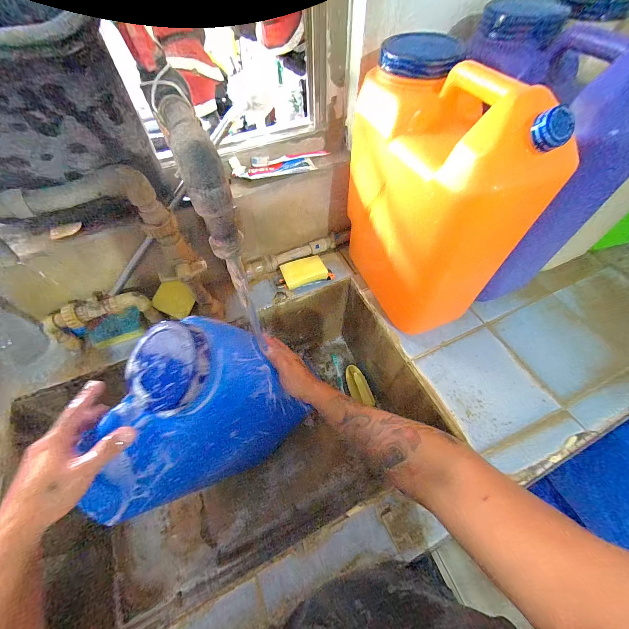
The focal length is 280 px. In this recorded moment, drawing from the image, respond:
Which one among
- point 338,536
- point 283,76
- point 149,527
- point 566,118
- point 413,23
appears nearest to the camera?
point 566,118

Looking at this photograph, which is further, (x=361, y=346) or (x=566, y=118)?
(x=361, y=346)

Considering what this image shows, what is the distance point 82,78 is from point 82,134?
0.08 metres

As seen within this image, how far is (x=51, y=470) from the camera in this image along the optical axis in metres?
0.30

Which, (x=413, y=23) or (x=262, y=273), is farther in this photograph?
(x=262, y=273)

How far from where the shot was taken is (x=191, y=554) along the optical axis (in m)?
0.65

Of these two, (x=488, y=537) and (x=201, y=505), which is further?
(x=201, y=505)

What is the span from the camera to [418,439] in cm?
35.1

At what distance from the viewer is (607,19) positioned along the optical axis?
1.569ft

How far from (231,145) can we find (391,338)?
523 millimetres

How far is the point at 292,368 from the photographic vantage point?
474 millimetres

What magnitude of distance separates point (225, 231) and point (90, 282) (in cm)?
49.7

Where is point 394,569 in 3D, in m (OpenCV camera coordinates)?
(0.115, 0.366, 0.400)

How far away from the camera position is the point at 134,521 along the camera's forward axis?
680 millimetres

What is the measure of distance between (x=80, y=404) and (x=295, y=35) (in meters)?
0.68

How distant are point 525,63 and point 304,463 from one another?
2.984 ft

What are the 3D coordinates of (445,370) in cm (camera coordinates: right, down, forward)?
(27.0, 11.6, 57.3)

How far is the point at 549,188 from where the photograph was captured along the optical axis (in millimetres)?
351

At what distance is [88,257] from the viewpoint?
0.52 m

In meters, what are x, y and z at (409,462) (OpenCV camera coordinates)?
(0.119, 0.185, 0.348)

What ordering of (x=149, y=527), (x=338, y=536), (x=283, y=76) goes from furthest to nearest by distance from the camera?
1. (x=149, y=527)
2. (x=283, y=76)
3. (x=338, y=536)

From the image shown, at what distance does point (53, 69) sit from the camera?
20.8cm

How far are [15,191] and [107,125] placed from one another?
6.09 inches
